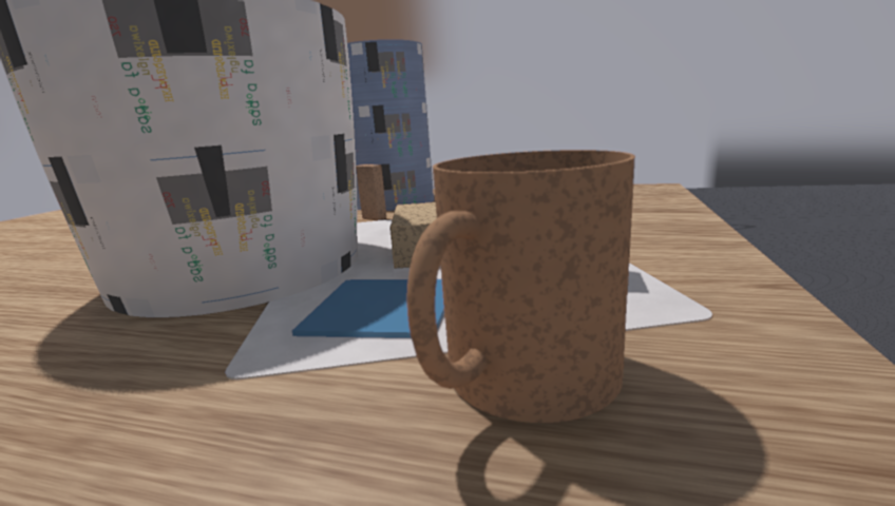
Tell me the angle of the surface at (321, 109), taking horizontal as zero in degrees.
87 degrees
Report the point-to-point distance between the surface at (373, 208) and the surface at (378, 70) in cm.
18.4 centimetres
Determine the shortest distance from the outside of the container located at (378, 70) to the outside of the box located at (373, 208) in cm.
3.6 centimetres
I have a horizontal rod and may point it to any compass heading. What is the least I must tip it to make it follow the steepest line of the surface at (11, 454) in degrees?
0 degrees
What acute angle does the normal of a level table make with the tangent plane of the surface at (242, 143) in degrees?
4 degrees
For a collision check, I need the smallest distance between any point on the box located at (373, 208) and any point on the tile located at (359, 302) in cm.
23.6 centimetres
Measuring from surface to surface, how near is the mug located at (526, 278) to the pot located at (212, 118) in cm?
15.1 centimetres
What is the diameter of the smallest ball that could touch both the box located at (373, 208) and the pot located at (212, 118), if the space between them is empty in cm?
8.8 centimetres
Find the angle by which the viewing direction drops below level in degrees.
17 degrees
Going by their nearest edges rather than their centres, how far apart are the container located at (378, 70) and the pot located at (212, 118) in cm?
13.7 centimetres
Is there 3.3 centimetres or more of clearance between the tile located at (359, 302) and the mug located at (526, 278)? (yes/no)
No
